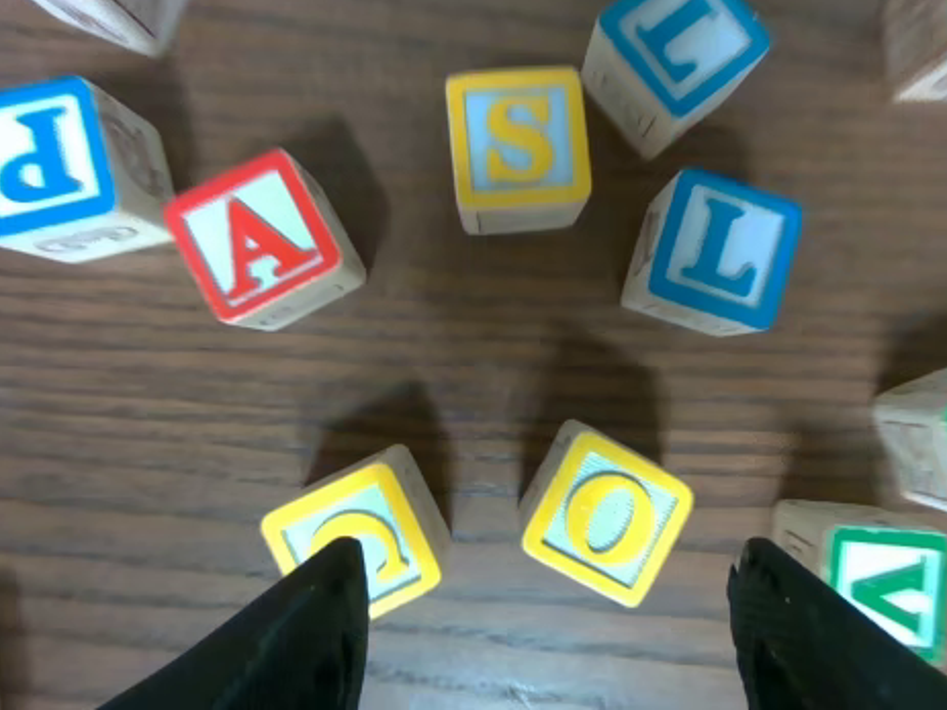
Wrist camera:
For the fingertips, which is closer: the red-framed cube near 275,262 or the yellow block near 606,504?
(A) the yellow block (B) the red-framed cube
A

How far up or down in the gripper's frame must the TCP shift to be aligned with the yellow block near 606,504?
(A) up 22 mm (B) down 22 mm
B

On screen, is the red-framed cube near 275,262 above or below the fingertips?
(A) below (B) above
B

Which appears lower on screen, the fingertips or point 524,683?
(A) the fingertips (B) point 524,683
B

